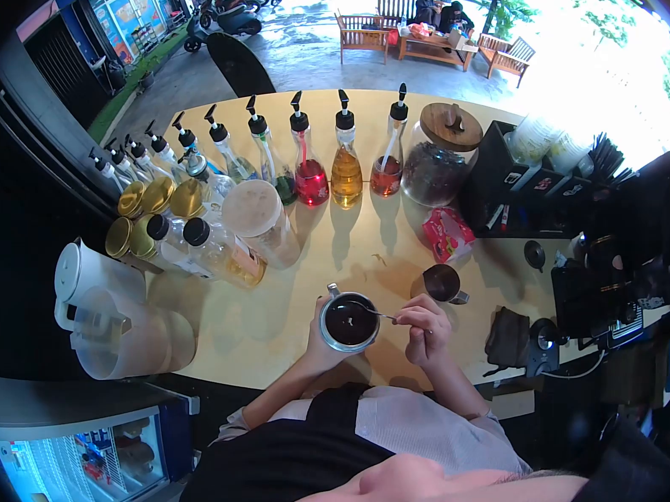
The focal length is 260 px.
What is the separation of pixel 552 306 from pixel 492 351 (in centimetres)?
23.0

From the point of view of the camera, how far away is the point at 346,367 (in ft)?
1.560

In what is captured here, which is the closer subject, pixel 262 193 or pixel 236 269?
pixel 262 193

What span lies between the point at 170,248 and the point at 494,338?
684 mm

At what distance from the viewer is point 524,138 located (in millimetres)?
329

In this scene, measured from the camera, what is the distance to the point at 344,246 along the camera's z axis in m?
0.563

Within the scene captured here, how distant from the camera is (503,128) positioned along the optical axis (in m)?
0.381

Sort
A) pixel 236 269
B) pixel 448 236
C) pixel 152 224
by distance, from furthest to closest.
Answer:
pixel 236 269
pixel 448 236
pixel 152 224

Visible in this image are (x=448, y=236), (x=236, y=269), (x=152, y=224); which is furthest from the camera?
(x=236, y=269)

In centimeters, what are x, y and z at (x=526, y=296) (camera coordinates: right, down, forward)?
(46.5, 10.7, 50.1)

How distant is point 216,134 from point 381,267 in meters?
0.416

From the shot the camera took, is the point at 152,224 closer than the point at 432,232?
Yes

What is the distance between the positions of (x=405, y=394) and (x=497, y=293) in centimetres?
35.1

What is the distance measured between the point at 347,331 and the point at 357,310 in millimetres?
36

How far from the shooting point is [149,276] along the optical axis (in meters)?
0.554

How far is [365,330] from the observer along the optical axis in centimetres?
35.0

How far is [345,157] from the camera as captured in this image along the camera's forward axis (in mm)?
465

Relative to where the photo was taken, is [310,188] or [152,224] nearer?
[152,224]

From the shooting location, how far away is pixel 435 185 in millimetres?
515

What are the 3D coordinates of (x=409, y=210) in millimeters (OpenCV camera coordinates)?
(172, -95, 586)

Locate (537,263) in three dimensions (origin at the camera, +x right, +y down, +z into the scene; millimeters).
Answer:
(525, 28, 525)

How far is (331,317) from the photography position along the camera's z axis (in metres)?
0.367

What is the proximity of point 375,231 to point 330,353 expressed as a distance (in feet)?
0.969
